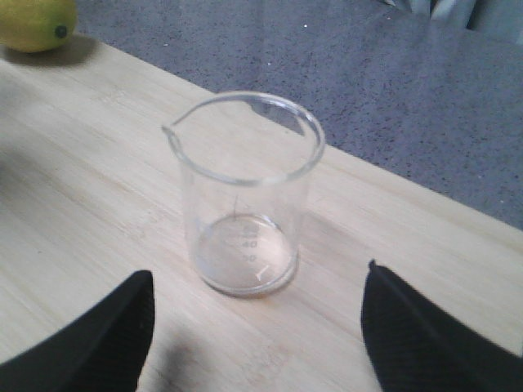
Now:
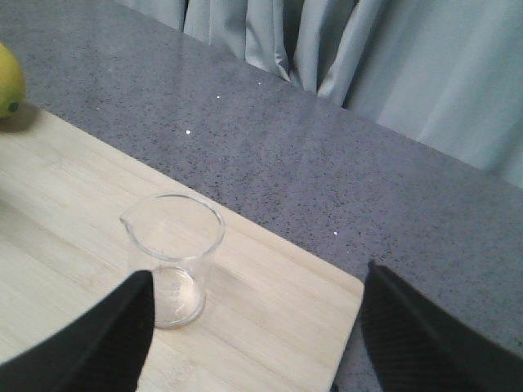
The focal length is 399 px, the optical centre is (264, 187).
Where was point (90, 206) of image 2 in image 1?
[147, 141]
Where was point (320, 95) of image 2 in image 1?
[436, 16]
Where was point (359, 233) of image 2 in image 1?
[515, 176]
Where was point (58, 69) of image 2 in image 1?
[125, 9]
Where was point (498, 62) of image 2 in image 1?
out of view
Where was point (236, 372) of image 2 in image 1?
[352, 372]
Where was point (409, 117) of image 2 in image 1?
out of view
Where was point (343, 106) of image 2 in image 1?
[469, 27]
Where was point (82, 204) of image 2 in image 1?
[137, 139]
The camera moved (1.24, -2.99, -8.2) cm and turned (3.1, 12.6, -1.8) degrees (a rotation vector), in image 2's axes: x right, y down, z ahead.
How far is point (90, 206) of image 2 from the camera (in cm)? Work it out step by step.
Same point in image 1: (147, 141)
Lens distortion: small
With the camera's turn undone = (147, 141) rotated by (-3.1, -12.6, 1.8) degrees = (46, 154)
Disparity in y = 154 - 206 = -52 px
Pixels from centre = 154 - 187 = -33 px
Depth = (focal length * move down - pixels from centre * move ahead) / disparity = (399 * (-2.99) - (-33) * (-8.2)) / (-52) = (-1193.01 - 270.6) / (-52) = -1463.61 / (-52) = 28.1 cm
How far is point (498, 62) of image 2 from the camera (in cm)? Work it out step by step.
Same point in image 1: out of view, so can't triangulate
Estimated depth: about 46.8 cm
